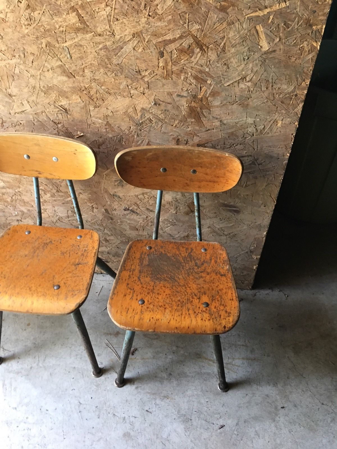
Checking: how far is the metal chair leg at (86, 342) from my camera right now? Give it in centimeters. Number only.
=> 123.4
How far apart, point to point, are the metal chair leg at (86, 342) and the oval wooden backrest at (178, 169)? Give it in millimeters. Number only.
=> 558
